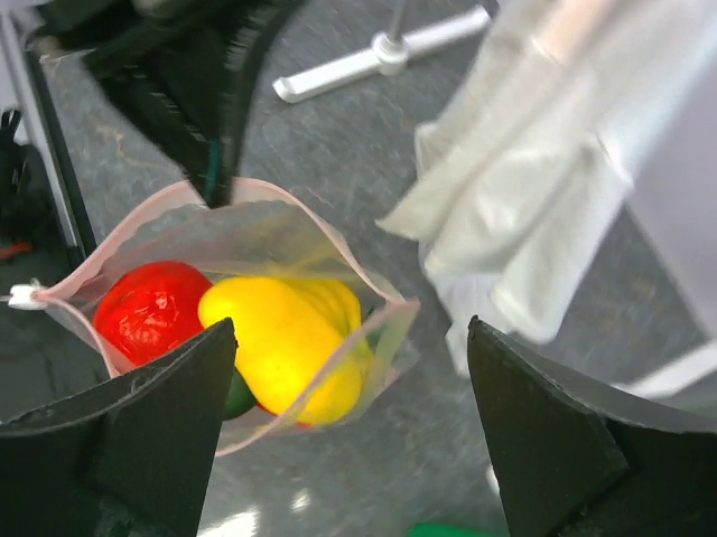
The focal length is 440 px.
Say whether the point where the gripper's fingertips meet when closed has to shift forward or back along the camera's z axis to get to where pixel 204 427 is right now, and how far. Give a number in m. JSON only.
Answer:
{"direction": "back", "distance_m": 0.031}

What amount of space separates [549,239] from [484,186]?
64 millimetres

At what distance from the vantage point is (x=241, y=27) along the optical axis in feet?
0.528

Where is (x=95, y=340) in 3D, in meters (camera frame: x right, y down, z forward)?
(-0.131, 0.036, 0.218)

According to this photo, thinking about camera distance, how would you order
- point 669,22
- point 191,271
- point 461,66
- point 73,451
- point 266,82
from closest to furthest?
1. point 73,451
2. point 669,22
3. point 191,271
4. point 266,82
5. point 461,66

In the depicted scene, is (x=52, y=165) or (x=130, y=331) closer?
(x=130, y=331)

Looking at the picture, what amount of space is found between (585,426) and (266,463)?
1.507 feet

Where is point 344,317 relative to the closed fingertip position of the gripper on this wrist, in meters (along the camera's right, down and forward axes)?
(-0.008, 0.016, 0.193)

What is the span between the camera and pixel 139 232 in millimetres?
246

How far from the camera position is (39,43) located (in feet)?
0.521

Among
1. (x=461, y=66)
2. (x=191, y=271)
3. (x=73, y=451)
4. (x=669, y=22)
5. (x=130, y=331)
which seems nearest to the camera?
(x=73, y=451)

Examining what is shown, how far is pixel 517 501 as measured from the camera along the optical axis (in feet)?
0.345

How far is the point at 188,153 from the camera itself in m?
0.211

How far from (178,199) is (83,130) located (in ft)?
1.436

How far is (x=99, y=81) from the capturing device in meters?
0.183

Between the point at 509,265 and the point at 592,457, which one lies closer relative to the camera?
the point at 592,457

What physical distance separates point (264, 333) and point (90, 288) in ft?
0.332

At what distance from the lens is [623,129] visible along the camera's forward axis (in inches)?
7.86

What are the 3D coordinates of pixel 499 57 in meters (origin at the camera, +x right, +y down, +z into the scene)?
(0.091, -0.136, 0.279)

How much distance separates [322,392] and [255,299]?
0.068 m

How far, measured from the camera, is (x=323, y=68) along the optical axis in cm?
61.9

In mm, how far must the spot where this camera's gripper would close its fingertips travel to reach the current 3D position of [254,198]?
114

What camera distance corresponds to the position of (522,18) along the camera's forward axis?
0.251 metres

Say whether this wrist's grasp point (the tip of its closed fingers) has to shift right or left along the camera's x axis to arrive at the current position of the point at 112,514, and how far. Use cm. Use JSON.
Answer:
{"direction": "left", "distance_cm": 4.0}

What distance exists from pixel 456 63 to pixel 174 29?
24.24 inches

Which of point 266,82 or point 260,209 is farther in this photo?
point 266,82

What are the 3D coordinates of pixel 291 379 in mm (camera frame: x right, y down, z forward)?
(-37, 63, 251)
